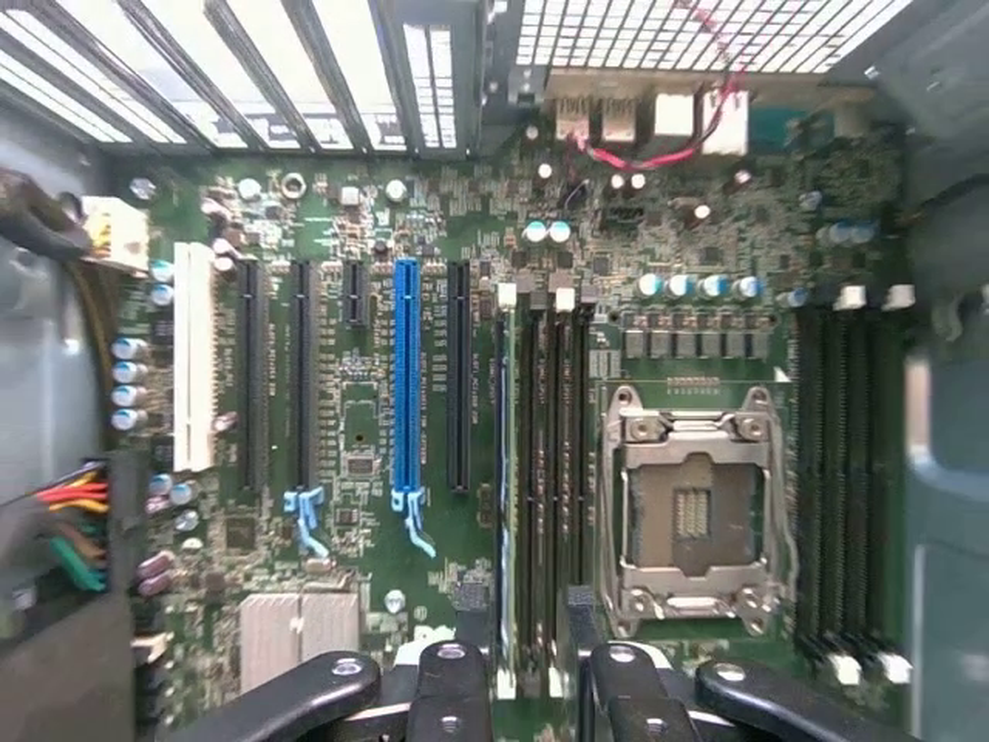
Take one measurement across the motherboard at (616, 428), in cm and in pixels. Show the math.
True size ≈ 30.8 cm
Endpoints: (152, 453), (902, 413)
Size in pixels = √((902 - 152)² + (453 - 413)²) = 751 px
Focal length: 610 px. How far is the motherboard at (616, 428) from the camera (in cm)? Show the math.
Distance = focal length × true size / size in pixels = 610 × 30.8 / 751 = 25.0 cm
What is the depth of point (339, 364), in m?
0.245
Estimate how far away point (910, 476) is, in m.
0.253
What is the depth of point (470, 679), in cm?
9.7
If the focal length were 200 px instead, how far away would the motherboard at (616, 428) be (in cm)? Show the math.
Distance = focal length × true size / size in pixels = 200 × 30.8 / 751 = 8.2 cm
